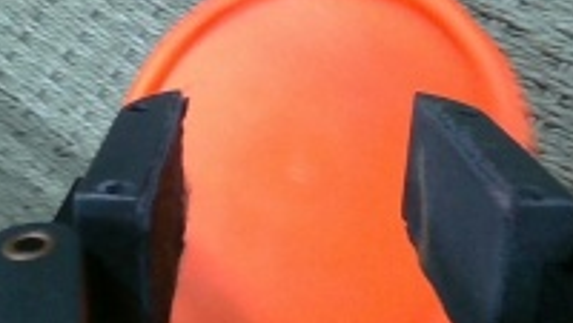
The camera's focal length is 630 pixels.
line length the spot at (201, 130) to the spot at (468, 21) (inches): 4
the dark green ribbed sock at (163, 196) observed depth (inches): Not found
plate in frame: True
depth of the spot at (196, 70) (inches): 9
